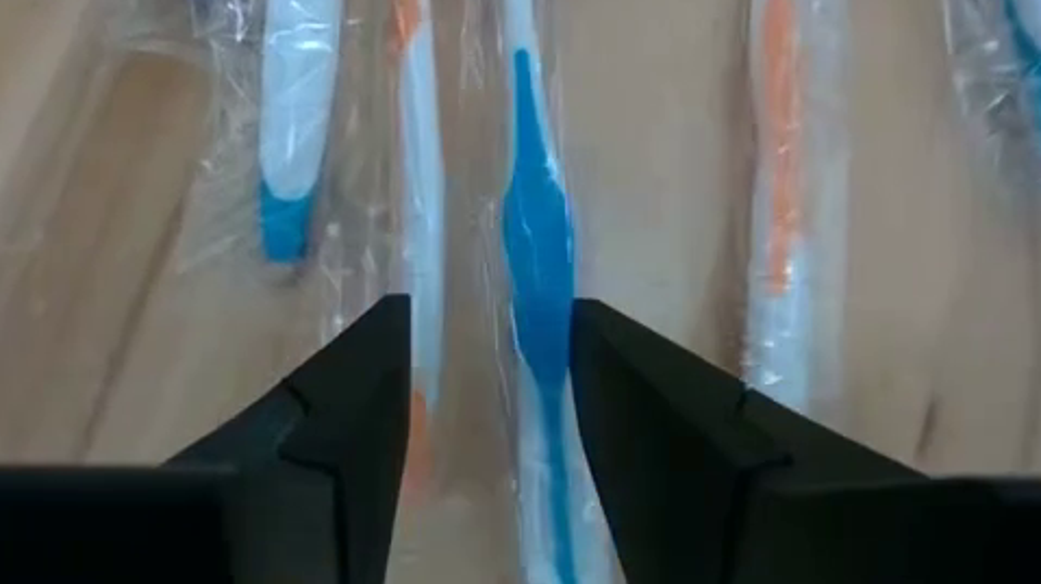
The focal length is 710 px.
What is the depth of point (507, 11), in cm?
13.9
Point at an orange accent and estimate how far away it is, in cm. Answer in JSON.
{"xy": [781, 148], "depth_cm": 13.2}
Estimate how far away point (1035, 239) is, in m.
0.132
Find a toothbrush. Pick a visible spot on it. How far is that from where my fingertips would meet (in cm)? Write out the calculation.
Where the fingertips would meet: pixel (494, 325), depth ≈ 10.9 cm
Toothbrush: pixel (298, 37), depth ≈ 13.4 cm
Forward = object depth − fingertip depth = 13.4 − 10.9 = 2.5 cm
Right of the fingertips ≈ -3.5 cm
Down from the fingertips ≈ -5.0 cm
Total distance = √(forward² + right² + down²) = √(2.5² + (-3.5)² + (-5.0)²) = 6.6 cm
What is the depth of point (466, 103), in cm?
13.5
